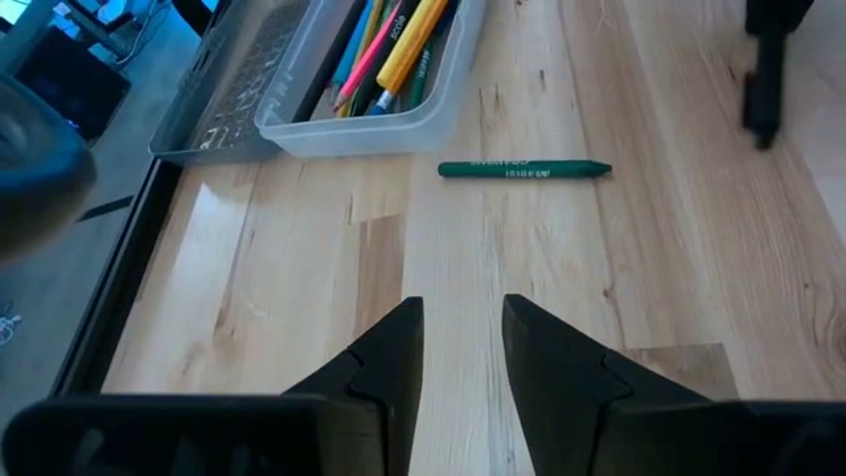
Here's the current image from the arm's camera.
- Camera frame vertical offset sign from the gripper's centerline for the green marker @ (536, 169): up
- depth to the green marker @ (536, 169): 21.2 cm
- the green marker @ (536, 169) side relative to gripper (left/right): right
